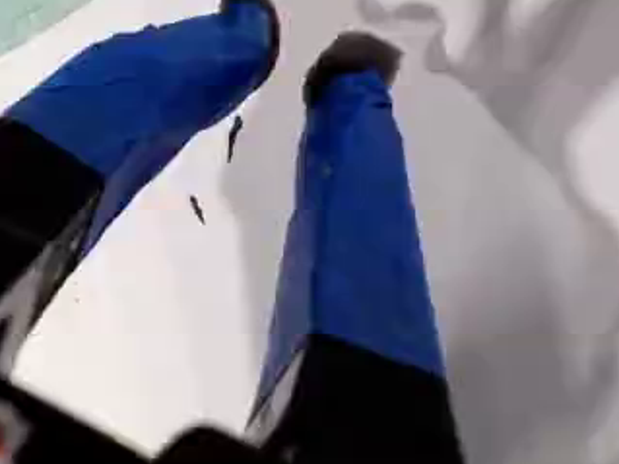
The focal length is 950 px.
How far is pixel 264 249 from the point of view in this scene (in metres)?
0.17

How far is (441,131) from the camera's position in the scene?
0.14 metres

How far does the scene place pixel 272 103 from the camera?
16.3cm

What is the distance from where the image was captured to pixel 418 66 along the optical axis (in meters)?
0.14

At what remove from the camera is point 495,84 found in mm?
135

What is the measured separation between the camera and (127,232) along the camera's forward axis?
0.625ft

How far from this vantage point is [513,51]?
5.21 inches
